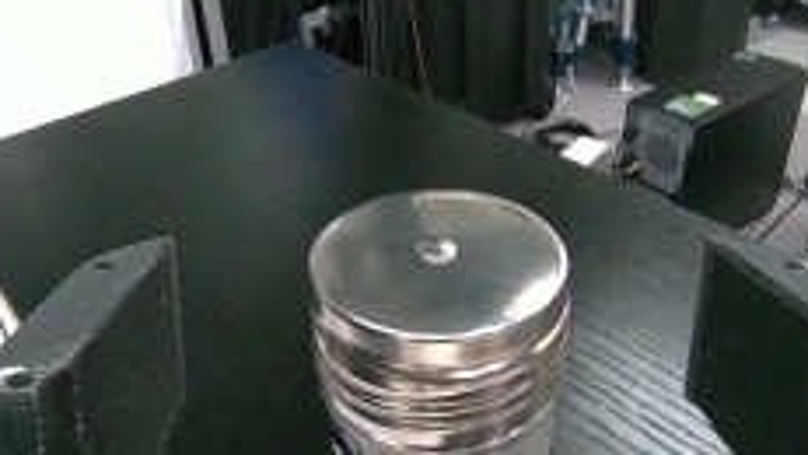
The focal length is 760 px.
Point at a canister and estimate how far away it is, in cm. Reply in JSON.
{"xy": [438, 421], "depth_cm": 11.2}
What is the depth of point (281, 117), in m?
0.350
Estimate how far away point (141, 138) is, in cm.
34.2
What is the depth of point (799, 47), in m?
2.592
